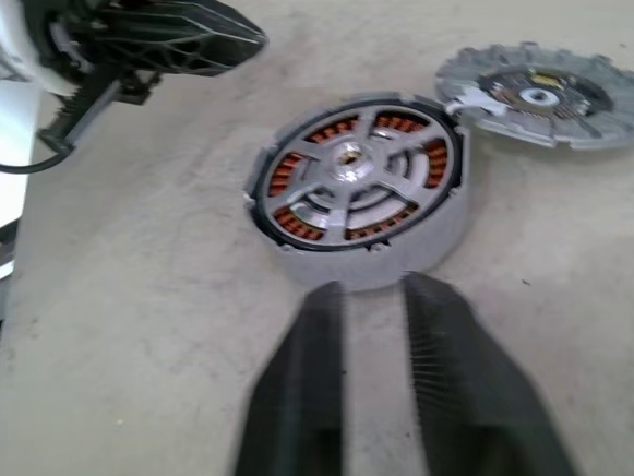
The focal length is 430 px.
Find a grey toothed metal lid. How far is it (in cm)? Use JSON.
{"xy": [555, 97], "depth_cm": 17.6}
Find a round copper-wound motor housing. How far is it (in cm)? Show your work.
Location: (357, 190)
Endpoints: (262, 234), (469, 151)
Apparent size = sqrt((469 - 262)^2 + (234 - 151)^2) = 223 px
Physical size ≈ 8.1 cm
Distance from the camera = focal length * physical size / apparent size = 430 * 8.1 / 223 = 15.6 cm
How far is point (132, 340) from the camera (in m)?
0.17
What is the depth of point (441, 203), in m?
0.14
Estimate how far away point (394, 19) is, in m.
0.27
